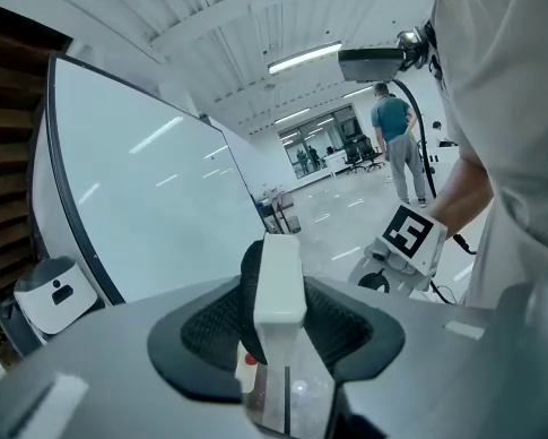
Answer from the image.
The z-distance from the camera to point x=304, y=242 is 2.73 metres.
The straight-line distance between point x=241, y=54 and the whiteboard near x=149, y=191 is 2.45 metres.
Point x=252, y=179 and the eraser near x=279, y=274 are 4.84 metres apart.
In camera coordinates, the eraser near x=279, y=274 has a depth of 0.09 metres.
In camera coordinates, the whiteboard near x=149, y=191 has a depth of 0.38 metres.
